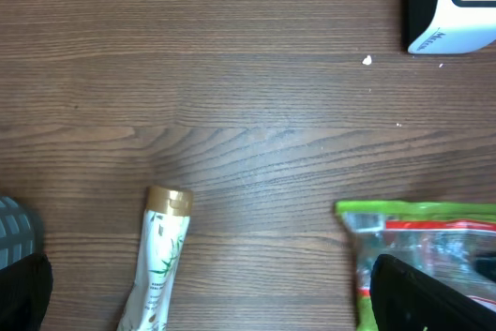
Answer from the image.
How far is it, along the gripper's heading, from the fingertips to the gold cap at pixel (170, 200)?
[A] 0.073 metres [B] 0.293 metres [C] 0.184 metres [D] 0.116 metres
C
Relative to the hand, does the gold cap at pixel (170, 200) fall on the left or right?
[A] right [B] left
B
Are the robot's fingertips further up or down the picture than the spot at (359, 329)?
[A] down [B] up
B
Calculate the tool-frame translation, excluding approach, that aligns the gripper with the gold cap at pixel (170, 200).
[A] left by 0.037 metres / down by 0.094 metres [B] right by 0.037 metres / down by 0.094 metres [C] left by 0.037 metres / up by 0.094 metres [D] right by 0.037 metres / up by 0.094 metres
A
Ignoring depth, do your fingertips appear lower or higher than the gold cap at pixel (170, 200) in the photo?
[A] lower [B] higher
A
